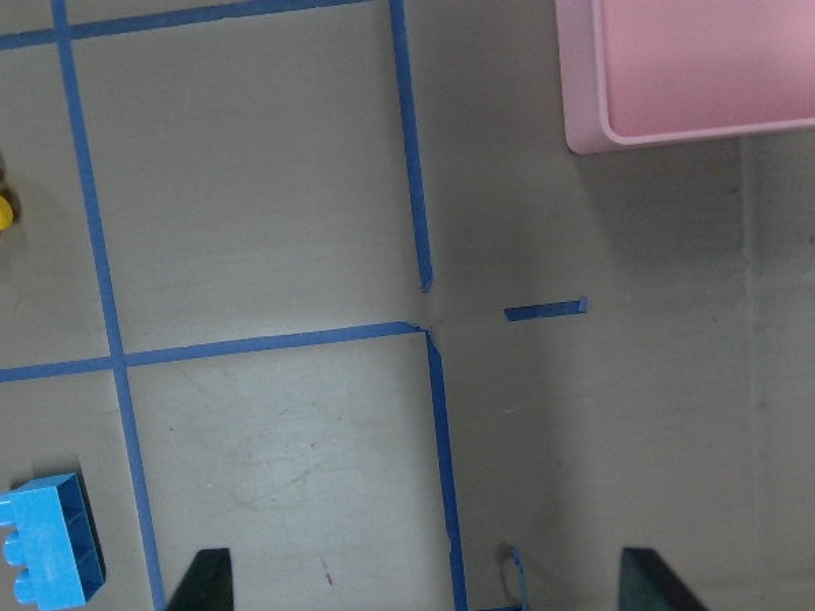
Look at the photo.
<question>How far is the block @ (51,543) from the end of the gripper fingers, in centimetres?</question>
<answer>41.4 cm</answer>
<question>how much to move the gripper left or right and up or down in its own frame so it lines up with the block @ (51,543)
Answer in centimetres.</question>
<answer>left: 25.9 cm, down: 13.4 cm</answer>
